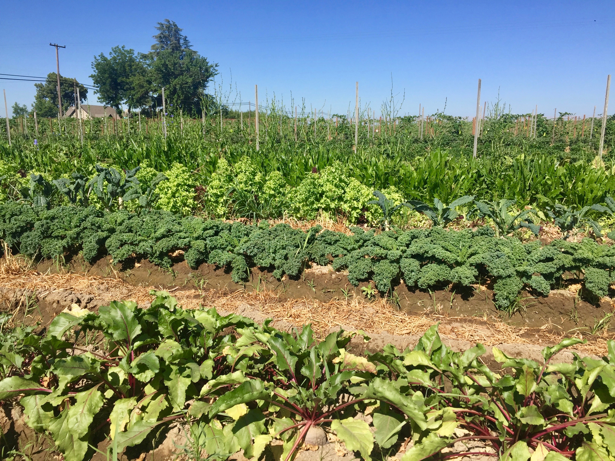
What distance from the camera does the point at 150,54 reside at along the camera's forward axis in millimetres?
66438

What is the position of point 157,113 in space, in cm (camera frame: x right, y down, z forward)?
(-570, -448, 1550)

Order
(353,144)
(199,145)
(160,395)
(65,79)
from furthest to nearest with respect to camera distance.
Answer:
(65,79) > (353,144) > (199,145) > (160,395)

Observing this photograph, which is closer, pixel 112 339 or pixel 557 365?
pixel 557 365

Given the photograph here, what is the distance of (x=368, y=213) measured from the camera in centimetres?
527

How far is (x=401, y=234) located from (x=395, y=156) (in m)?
5.74

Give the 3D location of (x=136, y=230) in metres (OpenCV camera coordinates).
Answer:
(-1.78, 0.00, 4.21)

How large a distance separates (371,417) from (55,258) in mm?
3924

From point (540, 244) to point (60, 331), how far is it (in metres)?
3.55

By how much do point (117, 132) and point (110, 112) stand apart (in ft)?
166

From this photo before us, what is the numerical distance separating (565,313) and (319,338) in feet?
6.58

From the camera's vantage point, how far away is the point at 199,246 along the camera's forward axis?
12.8 ft

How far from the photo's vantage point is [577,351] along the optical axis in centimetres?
289

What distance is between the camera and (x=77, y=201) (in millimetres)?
5559

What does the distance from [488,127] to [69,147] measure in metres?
15.9

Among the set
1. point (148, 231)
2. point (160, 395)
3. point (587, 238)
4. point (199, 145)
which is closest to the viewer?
point (160, 395)

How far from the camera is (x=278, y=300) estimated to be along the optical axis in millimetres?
3668

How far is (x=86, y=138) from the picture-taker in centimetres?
1802

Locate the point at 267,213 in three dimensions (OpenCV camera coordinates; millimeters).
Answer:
(-566, -244, 5742)

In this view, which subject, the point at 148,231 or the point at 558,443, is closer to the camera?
the point at 558,443

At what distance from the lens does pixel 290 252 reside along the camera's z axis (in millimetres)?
3793

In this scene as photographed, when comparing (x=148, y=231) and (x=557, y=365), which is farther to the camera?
(x=148, y=231)

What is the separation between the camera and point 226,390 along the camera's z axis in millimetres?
2283
